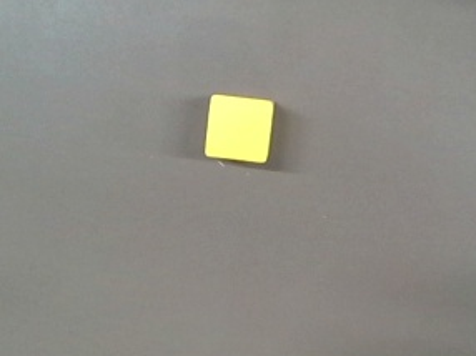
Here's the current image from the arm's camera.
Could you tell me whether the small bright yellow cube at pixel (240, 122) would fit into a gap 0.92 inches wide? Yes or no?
no

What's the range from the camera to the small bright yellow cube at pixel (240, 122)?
20.2 inches

